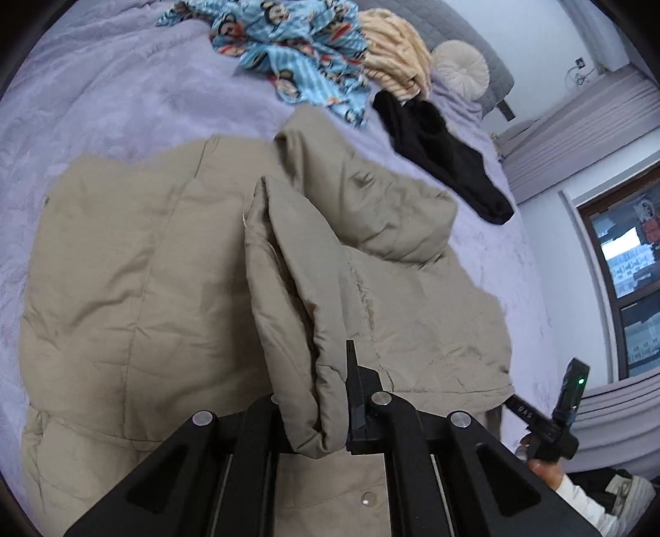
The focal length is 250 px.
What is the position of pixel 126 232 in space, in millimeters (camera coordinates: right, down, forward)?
(-119, -29, 111)

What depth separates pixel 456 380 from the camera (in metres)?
0.219

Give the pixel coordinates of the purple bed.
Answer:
[103,108]

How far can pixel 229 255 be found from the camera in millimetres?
147

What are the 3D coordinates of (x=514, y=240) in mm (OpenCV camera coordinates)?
(600, -141, 680)

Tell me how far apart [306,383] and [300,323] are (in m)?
0.022

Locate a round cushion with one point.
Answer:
(462, 68)

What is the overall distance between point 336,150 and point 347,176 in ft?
0.093

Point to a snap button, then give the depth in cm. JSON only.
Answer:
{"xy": [368, 499], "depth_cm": 15.3}

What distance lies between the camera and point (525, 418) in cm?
20.0

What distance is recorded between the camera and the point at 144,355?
0.105 m

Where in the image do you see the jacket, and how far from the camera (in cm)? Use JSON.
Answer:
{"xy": [173, 298], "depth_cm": 12.3}

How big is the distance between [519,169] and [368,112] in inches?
60.85

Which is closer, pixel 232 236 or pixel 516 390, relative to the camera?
pixel 232 236

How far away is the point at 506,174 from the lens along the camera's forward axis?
138.6cm

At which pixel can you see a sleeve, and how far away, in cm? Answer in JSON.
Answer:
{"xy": [371, 207], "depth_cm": 22.9}

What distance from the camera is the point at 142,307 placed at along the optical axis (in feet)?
0.365

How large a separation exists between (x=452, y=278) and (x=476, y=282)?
15.6 centimetres

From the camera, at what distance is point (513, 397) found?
0.236 metres

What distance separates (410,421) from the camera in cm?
6.6

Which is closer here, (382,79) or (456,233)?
(456,233)
